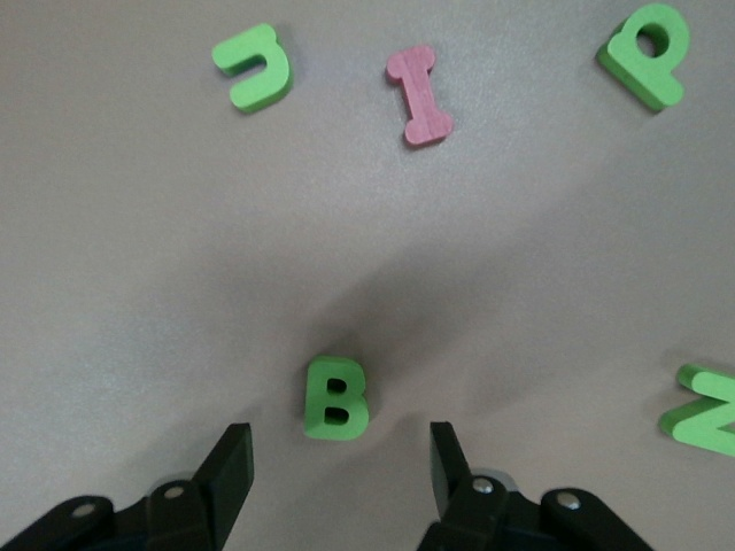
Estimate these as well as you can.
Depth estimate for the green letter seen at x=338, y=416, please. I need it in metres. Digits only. 0.175
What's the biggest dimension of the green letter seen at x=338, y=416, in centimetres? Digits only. 3.2
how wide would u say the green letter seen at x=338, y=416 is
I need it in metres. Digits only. 0.022
